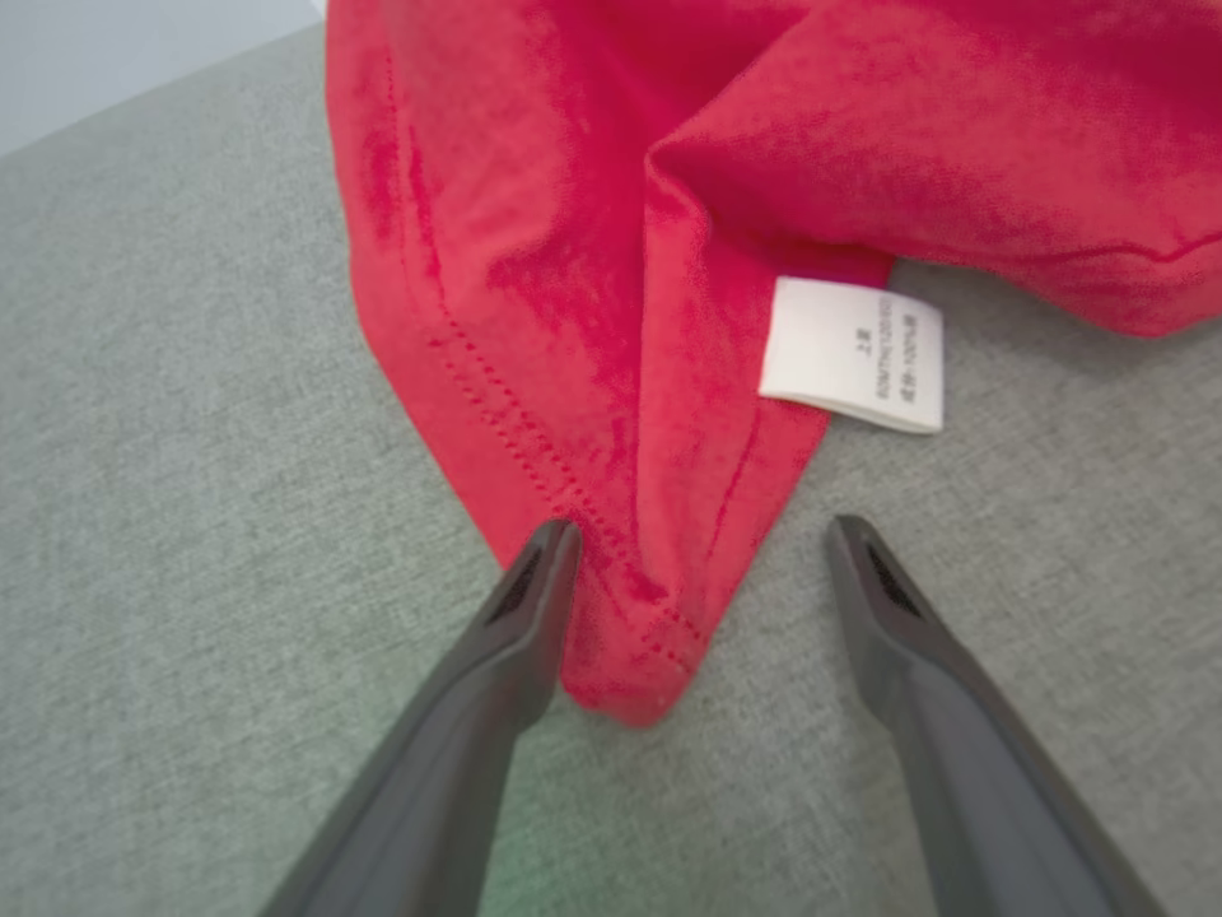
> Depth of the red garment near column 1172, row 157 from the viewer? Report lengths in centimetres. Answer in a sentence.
Along the camera's viewing axis, the red garment near column 1172, row 157 is 8.9 centimetres out.
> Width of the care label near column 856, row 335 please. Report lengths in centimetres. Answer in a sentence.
The breadth of the care label near column 856, row 335 is about 3.0 centimetres.
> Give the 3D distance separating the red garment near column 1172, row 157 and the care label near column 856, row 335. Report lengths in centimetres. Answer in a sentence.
The 3D distance between the red garment near column 1172, row 157 and the care label near column 856, row 335 comes to 5.2 centimetres.
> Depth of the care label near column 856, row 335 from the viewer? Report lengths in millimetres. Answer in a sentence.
The depth of the care label near column 856, row 335 is 105 millimetres.
